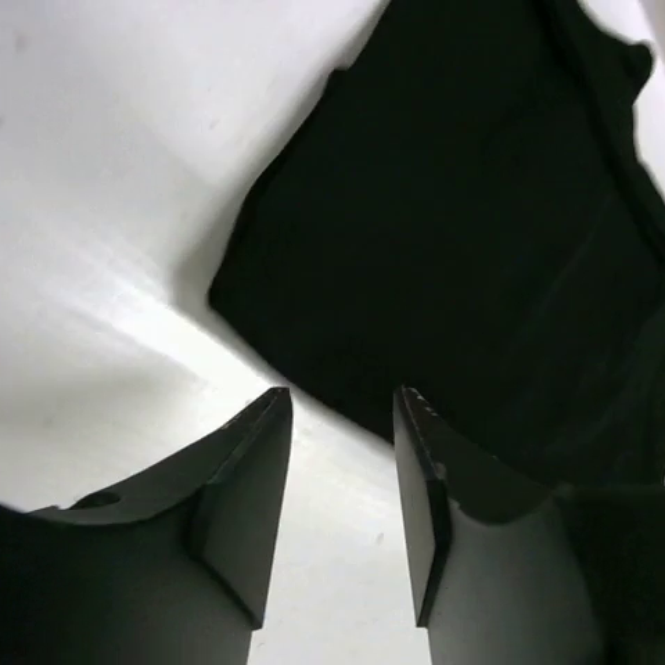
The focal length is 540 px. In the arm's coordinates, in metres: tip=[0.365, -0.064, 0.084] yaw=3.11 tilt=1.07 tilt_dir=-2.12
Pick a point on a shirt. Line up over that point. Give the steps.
Shirt: pixel (477, 234)
Spot straight below the gripper: (225, 383)
Offset right in the image ≈ 0.139 m
Offset up in the image ≈ 0.069 m
Image right, in the arm's axes = (cos(yaw), sin(yaw)) = (cos(3.11), sin(3.11)) = (-1.000, 0.032)
Image up, in the arm's axes = (-sin(yaw), cos(yaw)) = (-0.032, -1.000)
Move = offset right · image right + offset up · image up = 0.139 · (-1.000, 0.032) + 0.069 · (-0.032, -1.000) = (-0.141, -0.065) m
Goal = tip + move = (0.365, -0.064) + (-0.141, -0.065) = (0.224, -0.129) m
Length of the move = √((-0.141)² + (-0.065)²) = 0.155 m
Lined up before moving (within 0.02 m)? 0.155 ≥ 0.02, so no
